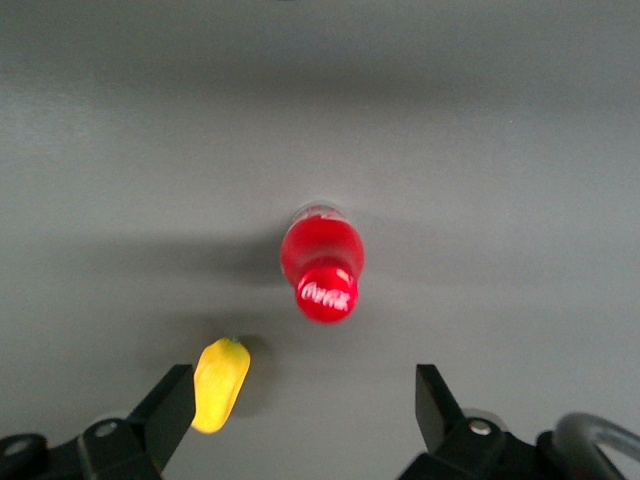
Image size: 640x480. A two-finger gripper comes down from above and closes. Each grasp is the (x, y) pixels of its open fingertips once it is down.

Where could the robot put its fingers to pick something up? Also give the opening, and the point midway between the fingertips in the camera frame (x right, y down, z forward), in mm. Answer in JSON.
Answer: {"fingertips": [[270, 267], [375, 251]], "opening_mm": 51, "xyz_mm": [-1, 9, 184]}

